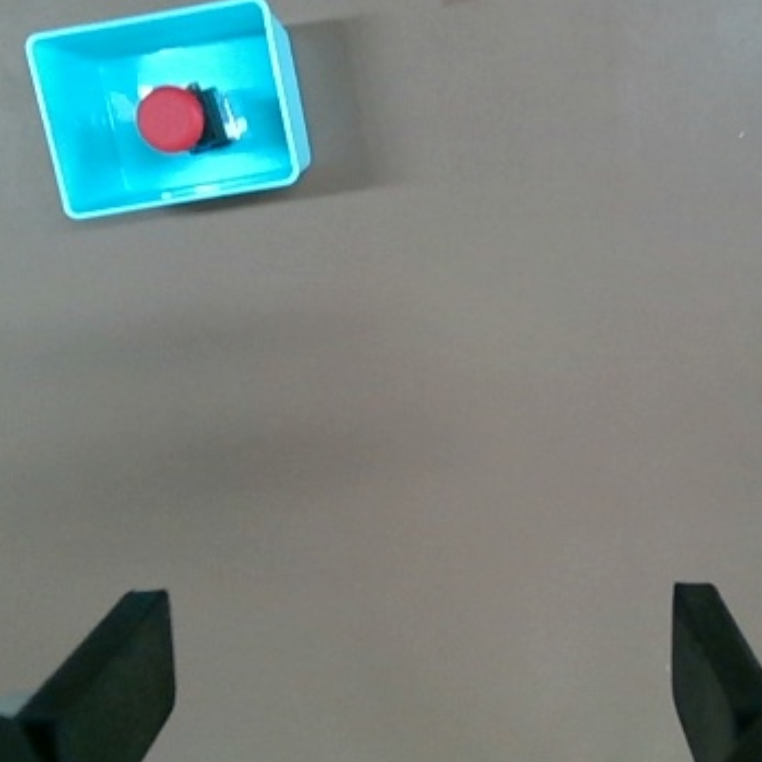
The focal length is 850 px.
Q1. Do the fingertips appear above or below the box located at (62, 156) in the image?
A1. below

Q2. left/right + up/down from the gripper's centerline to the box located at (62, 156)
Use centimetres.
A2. left 24.0cm; up 11.0cm

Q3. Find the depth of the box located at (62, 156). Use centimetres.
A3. 50.2cm

